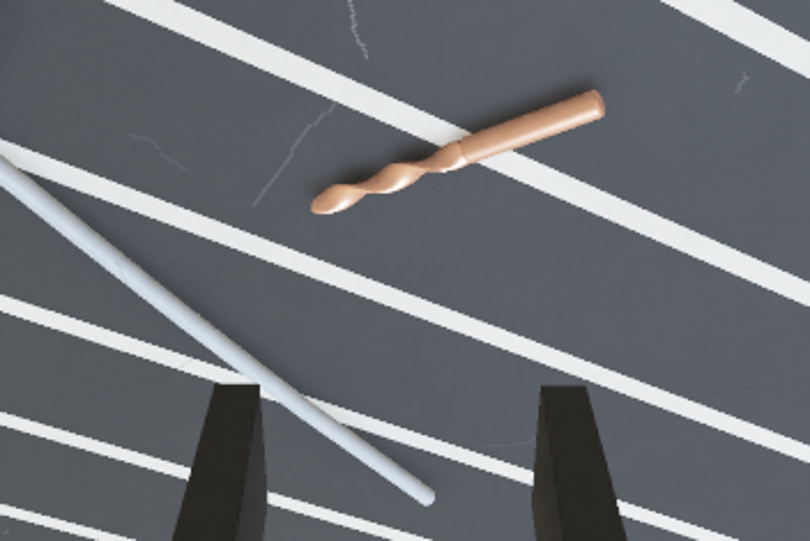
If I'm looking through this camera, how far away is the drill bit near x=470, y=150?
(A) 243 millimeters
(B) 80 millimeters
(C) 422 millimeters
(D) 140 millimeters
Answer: (A) 243 millimeters
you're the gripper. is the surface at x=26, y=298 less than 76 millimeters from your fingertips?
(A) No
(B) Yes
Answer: (A) No
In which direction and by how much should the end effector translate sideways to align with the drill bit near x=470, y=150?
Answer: right: 14 millimeters
